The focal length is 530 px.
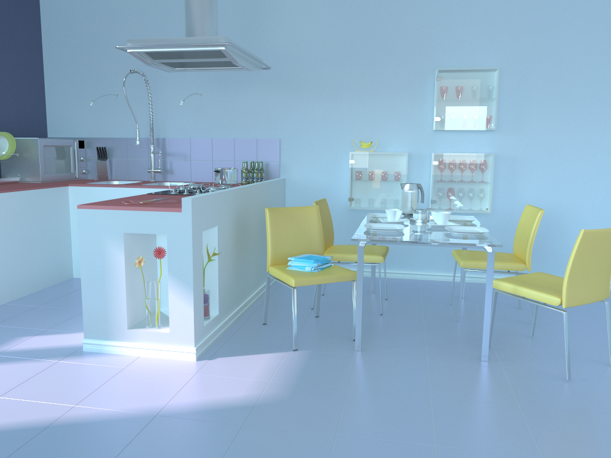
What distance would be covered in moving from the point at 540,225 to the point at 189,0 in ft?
9.81

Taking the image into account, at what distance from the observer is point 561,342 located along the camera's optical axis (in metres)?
2.92

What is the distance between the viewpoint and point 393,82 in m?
4.13

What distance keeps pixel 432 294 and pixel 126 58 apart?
3.19m

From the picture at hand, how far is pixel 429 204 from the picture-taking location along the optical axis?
13.8ft

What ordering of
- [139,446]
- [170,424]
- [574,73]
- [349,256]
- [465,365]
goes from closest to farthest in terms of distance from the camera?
[139,446], [170,424], [465,365], [349,256], [574,73]

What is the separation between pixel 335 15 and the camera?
13.6ft

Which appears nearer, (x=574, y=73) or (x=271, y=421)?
(x=271, y=421)

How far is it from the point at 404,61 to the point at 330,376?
2667 millimetres

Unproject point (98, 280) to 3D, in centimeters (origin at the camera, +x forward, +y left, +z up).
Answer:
(265, 103, -26)

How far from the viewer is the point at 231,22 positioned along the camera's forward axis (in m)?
4.31

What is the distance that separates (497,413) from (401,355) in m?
0.66

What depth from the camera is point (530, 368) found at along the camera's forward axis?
2.55 meters

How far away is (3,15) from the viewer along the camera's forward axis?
4193 millimetres

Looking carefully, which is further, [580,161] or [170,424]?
[580,161]

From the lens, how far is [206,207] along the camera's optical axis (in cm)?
269

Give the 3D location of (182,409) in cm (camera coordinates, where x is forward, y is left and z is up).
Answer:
(211, 49, -72)

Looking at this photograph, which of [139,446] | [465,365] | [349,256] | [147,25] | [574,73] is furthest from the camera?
[147,25]

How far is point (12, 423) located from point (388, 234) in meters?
1.88

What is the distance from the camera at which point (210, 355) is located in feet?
8.74

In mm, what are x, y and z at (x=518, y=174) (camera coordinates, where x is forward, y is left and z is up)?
(4058, -1636, 419)

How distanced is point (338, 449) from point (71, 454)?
35.7 inches

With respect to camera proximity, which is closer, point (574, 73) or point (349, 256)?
point (349, 256)
